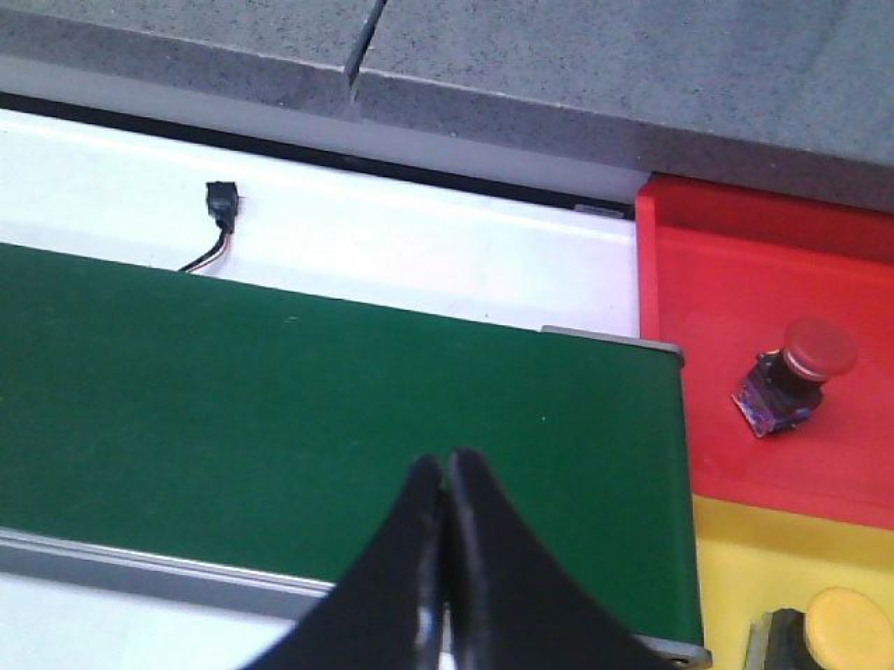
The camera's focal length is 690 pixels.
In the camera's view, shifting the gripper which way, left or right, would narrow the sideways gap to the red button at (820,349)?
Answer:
Right.
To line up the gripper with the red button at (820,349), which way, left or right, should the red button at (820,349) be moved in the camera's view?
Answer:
Left.
